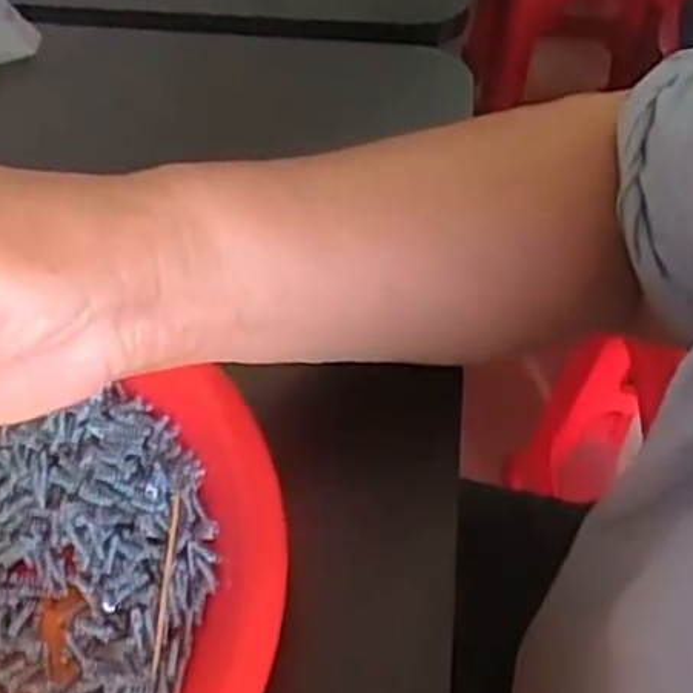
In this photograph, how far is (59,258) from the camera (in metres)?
0.223

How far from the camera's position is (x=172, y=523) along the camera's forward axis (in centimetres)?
30.3

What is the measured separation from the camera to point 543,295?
326mm

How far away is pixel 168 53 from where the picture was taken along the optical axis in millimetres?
509

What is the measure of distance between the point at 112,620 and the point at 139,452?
0.187 ft

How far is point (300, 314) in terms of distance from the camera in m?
0.281

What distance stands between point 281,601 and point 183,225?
0.374 ft

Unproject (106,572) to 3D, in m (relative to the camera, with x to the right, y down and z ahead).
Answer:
(-0.075, 0.070, 0.296)

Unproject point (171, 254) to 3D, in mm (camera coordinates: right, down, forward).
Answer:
(-46, -24, 245)

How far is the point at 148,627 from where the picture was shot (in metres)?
0.283

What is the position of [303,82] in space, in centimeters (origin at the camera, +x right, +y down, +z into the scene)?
(-2.5, -14.6, 51.9)

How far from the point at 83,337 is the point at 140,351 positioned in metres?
0.021

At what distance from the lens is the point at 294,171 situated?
28.8cm

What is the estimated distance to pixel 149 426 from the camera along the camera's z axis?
0.326 meters

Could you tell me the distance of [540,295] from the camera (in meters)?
0.325
